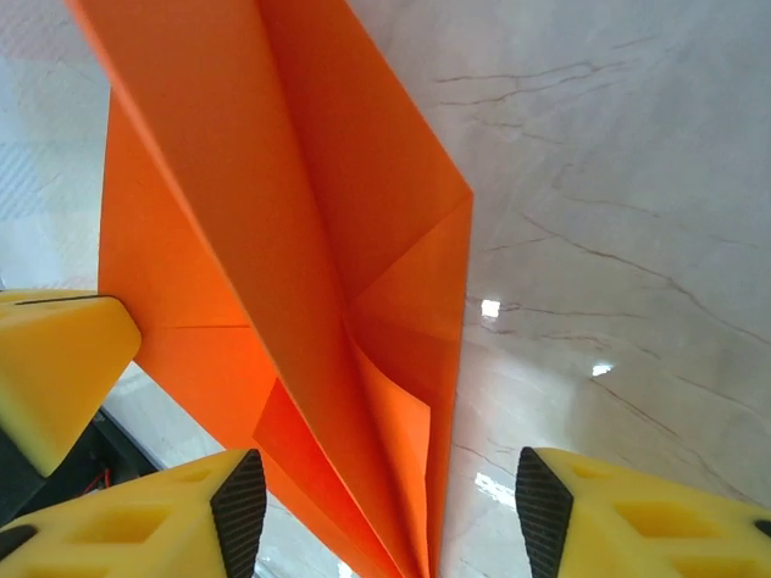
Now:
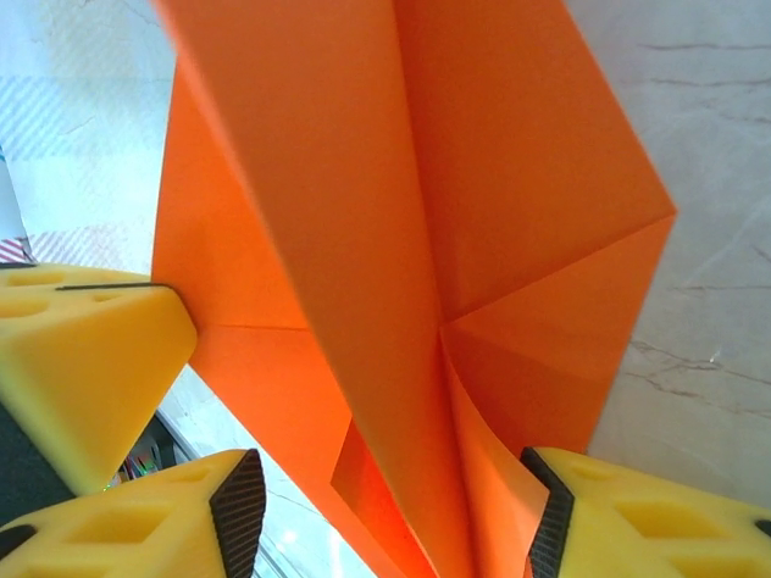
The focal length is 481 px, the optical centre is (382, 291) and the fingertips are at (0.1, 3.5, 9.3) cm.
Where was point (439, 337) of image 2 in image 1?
[341, 318]
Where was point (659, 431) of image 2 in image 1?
[496, 365]
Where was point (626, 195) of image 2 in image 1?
[441, 186]
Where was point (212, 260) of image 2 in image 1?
[154, 273]
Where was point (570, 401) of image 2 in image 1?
[436, 354]
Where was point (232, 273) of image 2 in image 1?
[171, 283]
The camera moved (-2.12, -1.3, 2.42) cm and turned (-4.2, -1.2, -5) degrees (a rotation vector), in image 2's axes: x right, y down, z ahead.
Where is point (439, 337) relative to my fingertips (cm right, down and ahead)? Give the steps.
Match in image 1: (341, 318)
Lens distortion: small
With the camera's turn undone = (341, 318) rotated by (4.2, 1.2, 5) degrees = (351, 280)
Parallax in x = 351 - 439 = -88 px
Pixels from centre = 351 - 382 = -31 px
Depth = (focal length * move right - pixels from centre * move ahead) / parallax = (481 * (-2.12) - (-31) * 2.42) / (-88) = (-1019.72 - (-75.02)) / (-88) = -944.7 / (-88) = 10.7 cm
Right of the camera = (x - centre x) * depth / focal length = (439 - 382) * 10.7 / 481 = 1.3 cm
Down from the camera = (y - centre y) * depth / focal length = (337 - 291) * 10.7 / 481 = 1.0 cm
From the fingertips = (right, down, depth) - fingertips = (1.3, 1.0, 10.7) - (0.1, 3.5, 9.3) = (1.2, -2.5, 1.4) cm
If I closed now, would that point be between the fingertips? no
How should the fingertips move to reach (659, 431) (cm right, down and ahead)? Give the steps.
Match in image 1: (496, 365)
Lens distortion: small
With the camera's turn undone = (496, 365) rotated by (4.2, 1.2, 5) degrees = (500, 340)
Parallax in x = 500 - 659 = -159 px
Pixels from centre = 500 - 382 = 118 px
Depth = (focal length * move right - pixels from centre * move ahead) / parallax = (481 * (-2.12) - 118 * 2.42) / (-159) = (-1019.72 - 285.56) / (-159) = -1305.28 / (-159) = 8.2 cm
Right of the camera = (x - centre x) * depth / focal length = (659 - 382) * 8.2 / 481 = 4.7 cm
Down from the camera = (y - centre y) * depth / focal length = (431 - 291) * 8.2 / 481 = 2.4 cm
From the fingertips = (right, down, depth) - fingertips = (4.7, 2.4, 8.2) - (0.1, 3.5, 9.3) = (4.6, -1.1, -1.1) cm
If I closed now, would that point be between the fingertips? maybe
